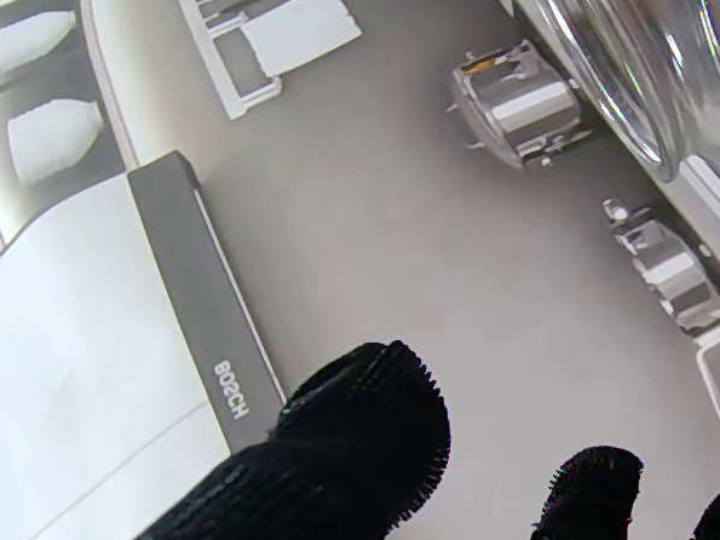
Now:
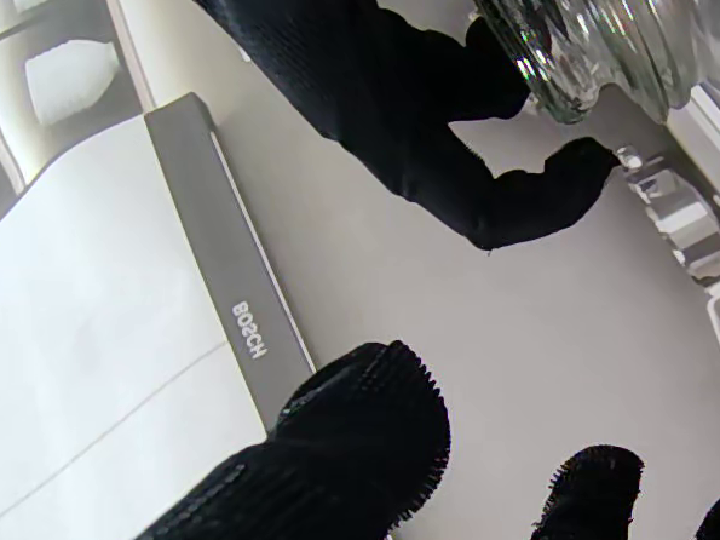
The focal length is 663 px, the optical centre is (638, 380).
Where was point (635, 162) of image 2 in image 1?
[621, 214]
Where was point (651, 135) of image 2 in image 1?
[637, 186]
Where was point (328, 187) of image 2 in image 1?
[313, 242]
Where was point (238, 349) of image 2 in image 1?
[220, 409]
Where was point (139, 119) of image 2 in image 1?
[122, 177]
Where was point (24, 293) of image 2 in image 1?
[1, 354]
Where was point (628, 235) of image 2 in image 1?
[616, 286]
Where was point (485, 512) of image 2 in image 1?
out of view
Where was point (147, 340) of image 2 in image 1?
[125, 402]
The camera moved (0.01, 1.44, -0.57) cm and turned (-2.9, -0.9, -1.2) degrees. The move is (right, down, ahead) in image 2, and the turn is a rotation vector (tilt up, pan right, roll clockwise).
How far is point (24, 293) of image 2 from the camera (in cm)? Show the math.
Match in image 1: (1, 354)
Lens distortion: too large to triangulate
Estimated depth ≈ 57.0 cm
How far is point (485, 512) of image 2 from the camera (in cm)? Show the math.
Match in image 1: out of view, so can't triangulate
Estimated depth ≈ 46.4 cm
